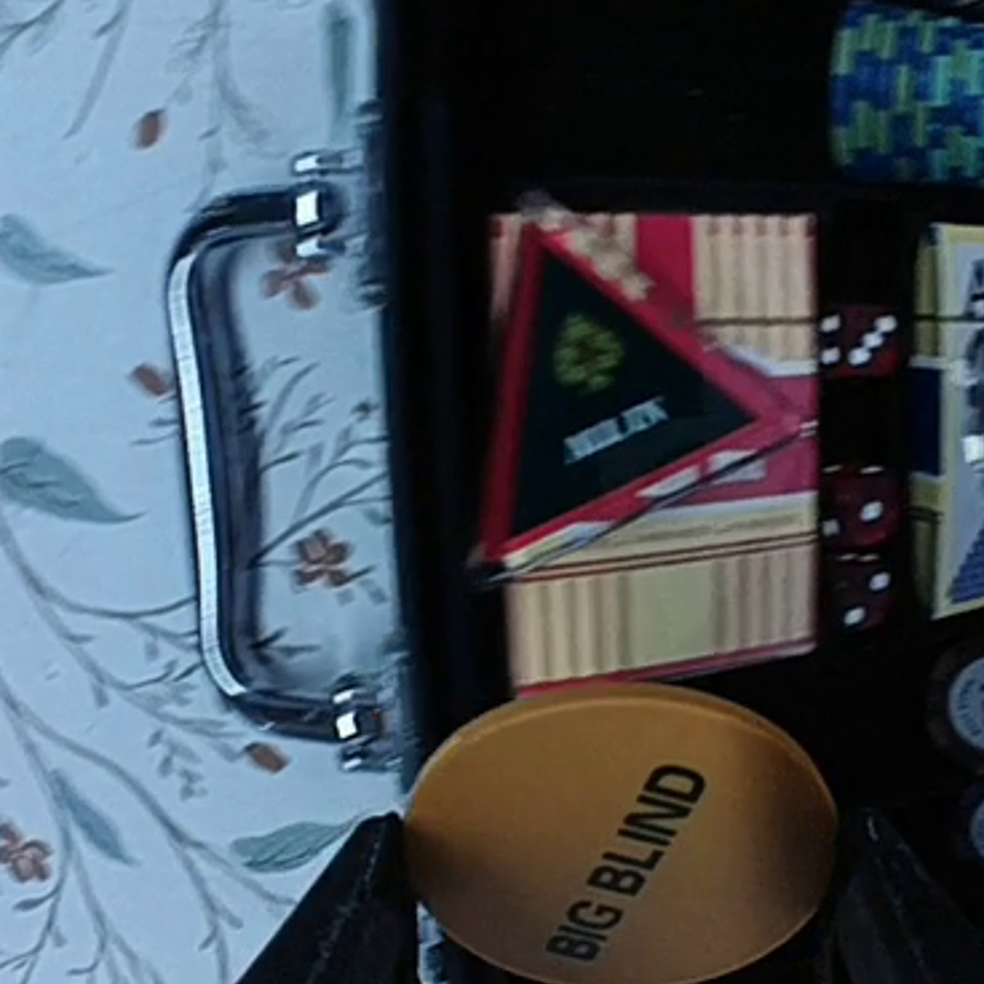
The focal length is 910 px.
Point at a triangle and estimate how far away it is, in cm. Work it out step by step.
Location: (621, 405)
Endpoints: (519, 244), (649, 508)
Apparent span = √((649 − 519)² + (508 − 244)²) = 294 px
Physical span ≈ 5.3 cm
Distance from the camera = focal length × physical span / apparent span = 910 × 5.3 / 294 = 16.4 cm
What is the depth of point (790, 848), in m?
0.088
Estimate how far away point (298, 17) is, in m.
0.166
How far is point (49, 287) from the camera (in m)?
0.155
